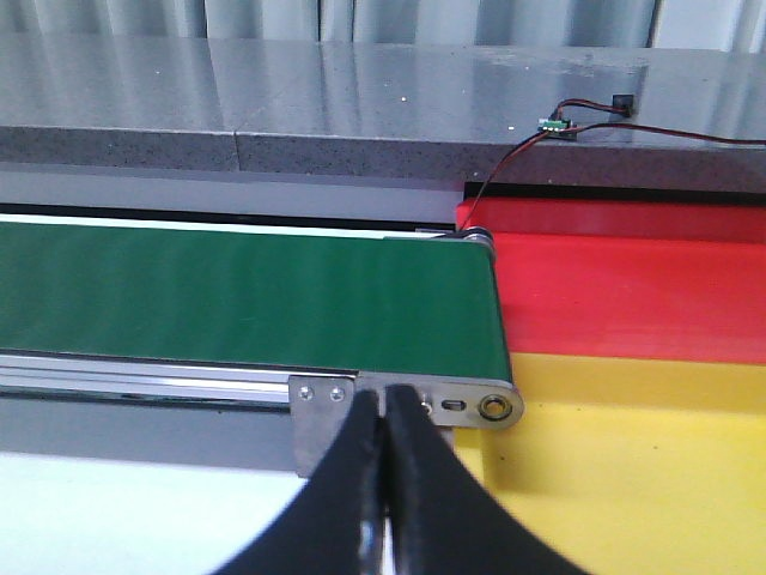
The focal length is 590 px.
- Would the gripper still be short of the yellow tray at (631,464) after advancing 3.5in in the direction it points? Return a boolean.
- True
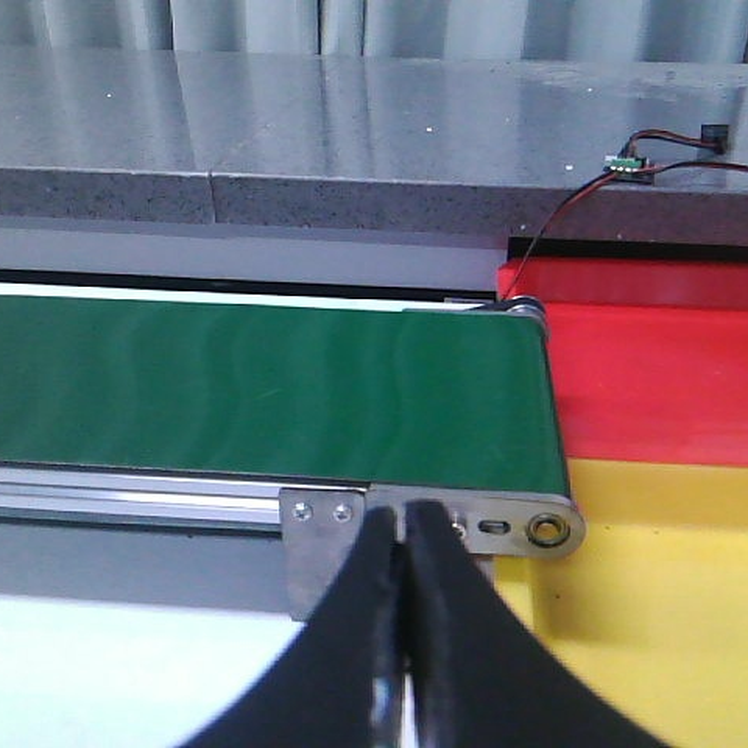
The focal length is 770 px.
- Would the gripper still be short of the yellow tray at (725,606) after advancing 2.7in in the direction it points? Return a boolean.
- True
